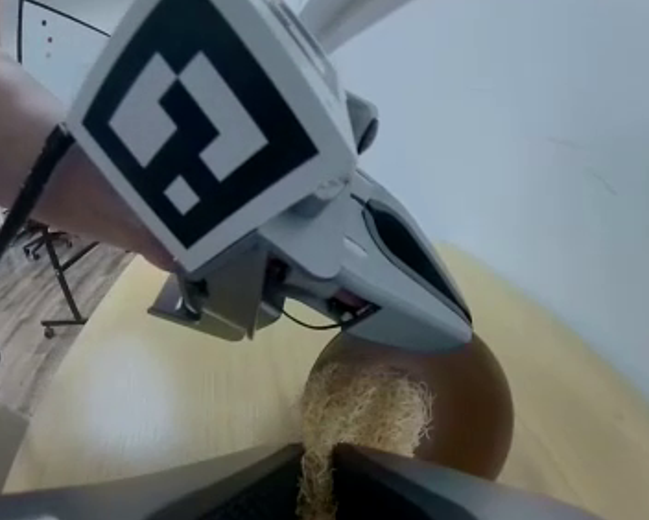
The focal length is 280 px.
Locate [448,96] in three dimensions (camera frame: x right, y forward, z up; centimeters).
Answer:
(25.5, 52.8, 34.6)

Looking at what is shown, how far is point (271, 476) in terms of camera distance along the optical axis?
2.24 inches

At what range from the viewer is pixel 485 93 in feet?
1.430

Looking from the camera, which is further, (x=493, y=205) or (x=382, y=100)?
(x=382, y=100)

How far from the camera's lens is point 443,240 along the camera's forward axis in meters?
0.577

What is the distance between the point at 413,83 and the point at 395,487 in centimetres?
78.8

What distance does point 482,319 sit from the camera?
1.052ft

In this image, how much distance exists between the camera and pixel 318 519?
64 millimetres

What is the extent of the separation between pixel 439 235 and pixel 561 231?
277 mm

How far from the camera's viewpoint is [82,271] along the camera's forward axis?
1949 mm

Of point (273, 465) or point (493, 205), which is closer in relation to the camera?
point (273, 465)

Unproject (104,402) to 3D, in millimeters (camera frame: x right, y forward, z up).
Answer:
(-170, 160, -103)

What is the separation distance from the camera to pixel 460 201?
528 mm

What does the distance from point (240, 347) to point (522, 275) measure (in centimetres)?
42.8

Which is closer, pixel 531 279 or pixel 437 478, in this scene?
pixel 437 478

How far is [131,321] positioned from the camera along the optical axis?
0.821 feet

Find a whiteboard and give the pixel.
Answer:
(69, 35)

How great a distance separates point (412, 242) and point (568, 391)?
26.4 cm
